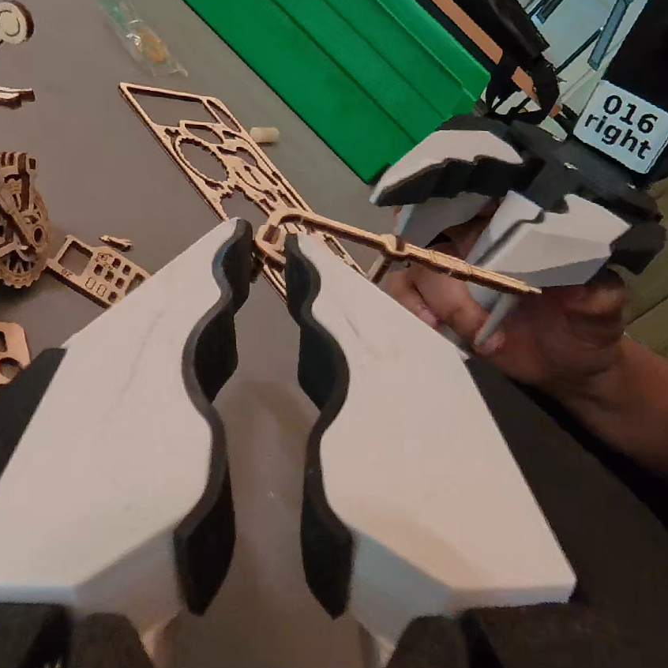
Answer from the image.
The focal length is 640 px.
### Compute the depth of pixel (237, 182) in camera coordinates. In centimeters, please. Tell me briefly.
About 34.3cm from the camera.

### Can you estimate how far pixel (48, 125) is from the cut-out wooden sheet located at (219, 160) in centimeters? Answer in a sentence.
It's about 10.6cm.

### closest to cam between the cut-out wooden sheet located at (219, 160) and pixel (609, 459)? Answer in a sentence.
The cut-out wooden sheet located at (219, 160) is closer to the camera.

### Does the camera see the green bin located at (301, 28) from a shorter distance than pixel (517, 513)?
no

### In this picture, how far from the camera is pixel (101, 433) in centimeters? Tell me briefly.
Approximately 8.0cm.

### What distance is pixel (48, 125) from the camera at in centimeters? Tell me briefly.
26.1cm, roughly.

